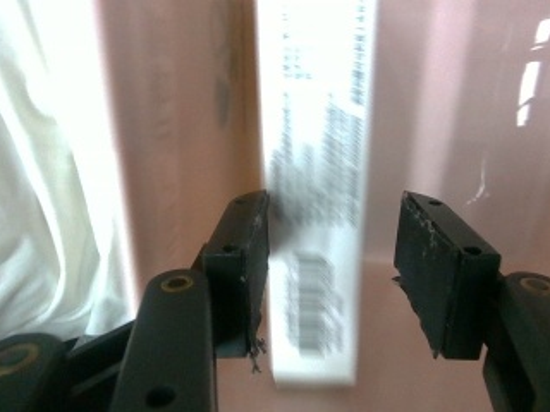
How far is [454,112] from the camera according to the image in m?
0.173

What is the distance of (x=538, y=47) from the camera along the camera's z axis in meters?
0.157

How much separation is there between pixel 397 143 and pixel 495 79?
0.051 metres

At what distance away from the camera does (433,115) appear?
0.576 feet

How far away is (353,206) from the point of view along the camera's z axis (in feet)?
0.358

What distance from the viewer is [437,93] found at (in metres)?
0.172

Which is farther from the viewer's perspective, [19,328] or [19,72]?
[19,328]

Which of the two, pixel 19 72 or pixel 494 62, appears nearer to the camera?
pixel 494 62

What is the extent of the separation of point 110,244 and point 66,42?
0.429 ft

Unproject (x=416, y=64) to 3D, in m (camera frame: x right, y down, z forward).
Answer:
(0.066, -0.066, 0.169)

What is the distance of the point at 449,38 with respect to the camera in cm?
16.2

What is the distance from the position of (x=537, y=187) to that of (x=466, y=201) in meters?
0.034

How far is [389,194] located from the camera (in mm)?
194

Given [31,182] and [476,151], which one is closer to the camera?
[476,151]

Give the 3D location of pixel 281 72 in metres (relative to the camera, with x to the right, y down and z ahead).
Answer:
(0.002, -0.034, 0.095)

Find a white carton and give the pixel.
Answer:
(317, 181)

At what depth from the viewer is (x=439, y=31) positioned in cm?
16.2

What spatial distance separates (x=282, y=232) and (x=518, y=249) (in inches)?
5.83
